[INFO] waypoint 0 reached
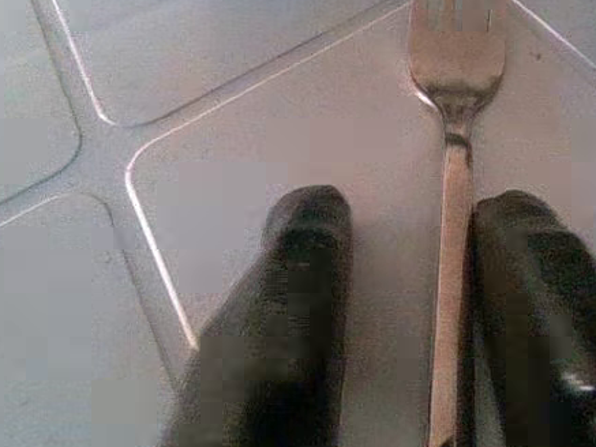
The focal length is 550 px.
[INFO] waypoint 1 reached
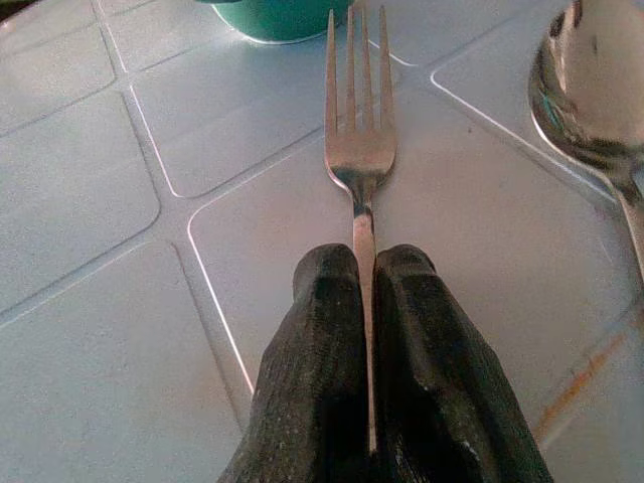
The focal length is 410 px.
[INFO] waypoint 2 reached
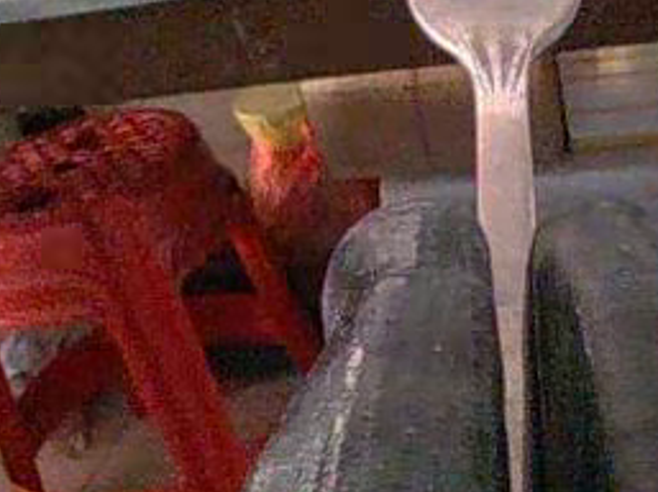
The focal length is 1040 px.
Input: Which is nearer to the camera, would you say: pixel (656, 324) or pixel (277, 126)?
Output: pixel (656, 324)
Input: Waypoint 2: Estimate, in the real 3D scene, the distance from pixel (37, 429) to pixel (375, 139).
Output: 511 mm
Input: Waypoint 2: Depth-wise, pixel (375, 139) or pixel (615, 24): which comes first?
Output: pixel (615, 24)
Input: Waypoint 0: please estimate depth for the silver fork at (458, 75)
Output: 115 mm
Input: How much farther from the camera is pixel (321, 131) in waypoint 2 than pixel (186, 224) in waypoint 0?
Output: 1117 mm
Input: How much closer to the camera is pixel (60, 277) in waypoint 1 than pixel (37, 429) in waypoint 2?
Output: 1126 mm
